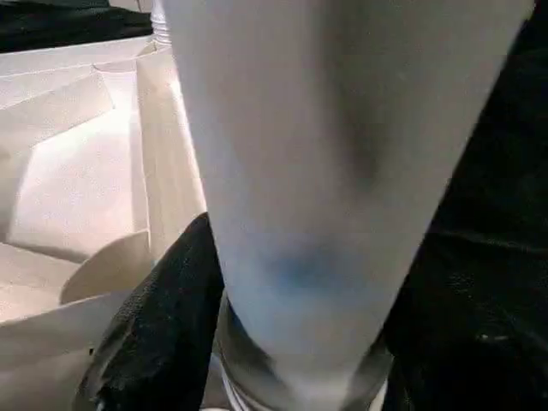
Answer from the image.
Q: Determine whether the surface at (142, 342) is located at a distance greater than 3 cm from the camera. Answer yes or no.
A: yes
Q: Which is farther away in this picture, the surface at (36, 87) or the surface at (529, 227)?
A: the surface at (36, 87)
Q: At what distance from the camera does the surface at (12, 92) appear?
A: about 30.5 cm
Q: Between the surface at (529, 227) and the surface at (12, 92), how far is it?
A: about 41.3 cm
